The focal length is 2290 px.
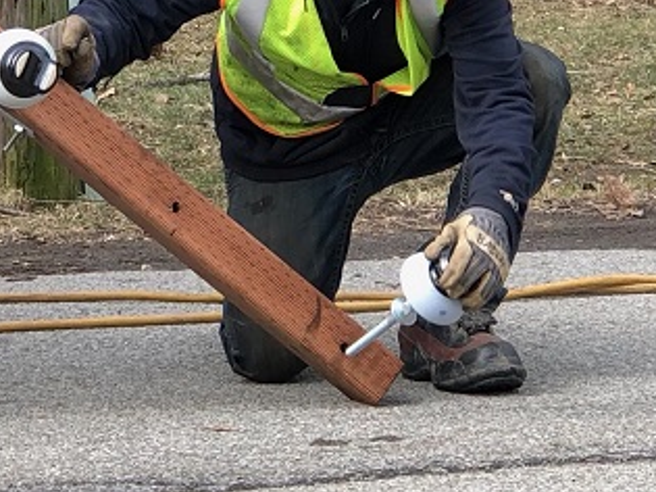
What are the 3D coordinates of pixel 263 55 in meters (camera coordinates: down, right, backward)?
(-0.41, -0.14, -4.96)

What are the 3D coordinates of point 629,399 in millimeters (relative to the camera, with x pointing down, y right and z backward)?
(327, 645, -5023)

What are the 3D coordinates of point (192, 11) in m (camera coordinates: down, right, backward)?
(-0.50, -0.29, -4.84)

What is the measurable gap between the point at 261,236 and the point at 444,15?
27.8 inches

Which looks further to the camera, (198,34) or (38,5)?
(198,34)

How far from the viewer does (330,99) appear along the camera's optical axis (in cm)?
509

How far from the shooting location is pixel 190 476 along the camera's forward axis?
14.1 feet

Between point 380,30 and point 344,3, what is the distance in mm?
132

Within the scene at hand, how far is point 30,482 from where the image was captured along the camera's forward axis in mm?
4258

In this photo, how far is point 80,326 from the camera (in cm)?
575

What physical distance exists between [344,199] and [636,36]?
228 inches

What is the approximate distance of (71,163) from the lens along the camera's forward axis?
4.58 m

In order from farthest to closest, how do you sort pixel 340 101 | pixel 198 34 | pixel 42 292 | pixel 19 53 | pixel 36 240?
pixel 198 34 > pixel 36 240 > pixel 42 292 > pixel 340 101 > pixel 19 53

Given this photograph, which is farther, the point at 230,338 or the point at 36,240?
the point at 36,240

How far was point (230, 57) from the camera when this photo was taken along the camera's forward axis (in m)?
5.05

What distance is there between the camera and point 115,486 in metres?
4.24

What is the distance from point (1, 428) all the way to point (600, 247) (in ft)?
9.36

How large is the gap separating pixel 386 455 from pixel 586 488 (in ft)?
1.41

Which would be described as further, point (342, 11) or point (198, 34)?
point (198, 34)

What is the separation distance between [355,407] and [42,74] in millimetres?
1130

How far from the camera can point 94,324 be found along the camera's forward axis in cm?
576

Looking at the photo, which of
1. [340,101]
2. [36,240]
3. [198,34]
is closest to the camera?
[340,101]

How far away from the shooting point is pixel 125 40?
471 cm
